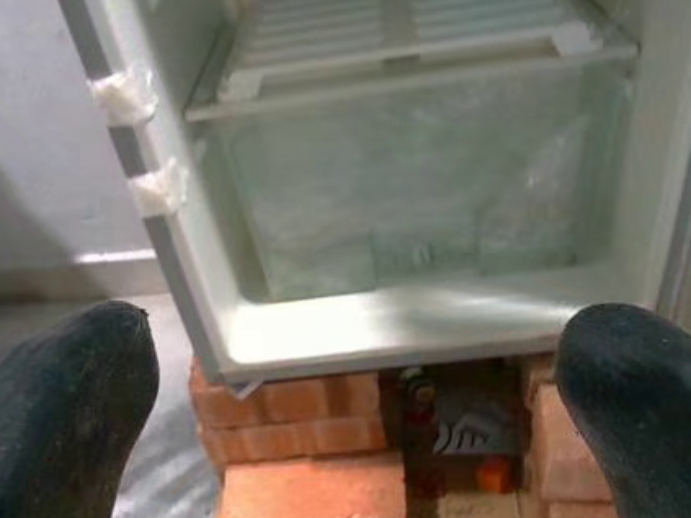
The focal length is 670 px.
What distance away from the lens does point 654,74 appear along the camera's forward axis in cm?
53.3

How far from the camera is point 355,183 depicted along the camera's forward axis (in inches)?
24.98

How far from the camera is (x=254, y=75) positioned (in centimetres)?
57.1

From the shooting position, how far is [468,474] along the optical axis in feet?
2.586

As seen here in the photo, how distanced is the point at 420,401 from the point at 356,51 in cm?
48.9

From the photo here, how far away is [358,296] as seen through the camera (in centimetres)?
70.6

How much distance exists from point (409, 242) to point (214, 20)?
0.311 meters

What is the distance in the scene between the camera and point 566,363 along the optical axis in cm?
10.0

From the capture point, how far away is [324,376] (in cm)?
69.0

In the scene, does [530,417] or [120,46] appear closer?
[120,46]

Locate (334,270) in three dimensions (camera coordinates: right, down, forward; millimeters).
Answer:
(-13, 13, 698)

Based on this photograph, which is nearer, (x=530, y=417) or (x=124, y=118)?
(x=124, y=118)

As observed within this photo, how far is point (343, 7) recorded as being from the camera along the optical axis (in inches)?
26.50

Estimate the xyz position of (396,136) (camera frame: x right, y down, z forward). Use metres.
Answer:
(0.044, -0.108, 0.603)

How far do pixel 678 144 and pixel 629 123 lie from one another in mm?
91

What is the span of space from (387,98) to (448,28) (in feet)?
0.251

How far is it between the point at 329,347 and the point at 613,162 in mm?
316

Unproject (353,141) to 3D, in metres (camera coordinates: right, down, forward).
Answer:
(0.006, -0.105, 0.605)

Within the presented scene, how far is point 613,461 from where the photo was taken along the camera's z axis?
89 millimetres

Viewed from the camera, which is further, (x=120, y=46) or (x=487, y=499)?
(x=487, y=499)

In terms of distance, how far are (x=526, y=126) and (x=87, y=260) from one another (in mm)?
817

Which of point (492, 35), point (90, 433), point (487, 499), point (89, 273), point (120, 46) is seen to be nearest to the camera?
point (90, 433)

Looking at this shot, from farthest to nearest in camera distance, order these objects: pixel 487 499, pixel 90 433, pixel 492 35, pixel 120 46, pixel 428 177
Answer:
pixel 487 499
pixel 428 177
pixel 492 35
pixel 120 46
pixel 90 433
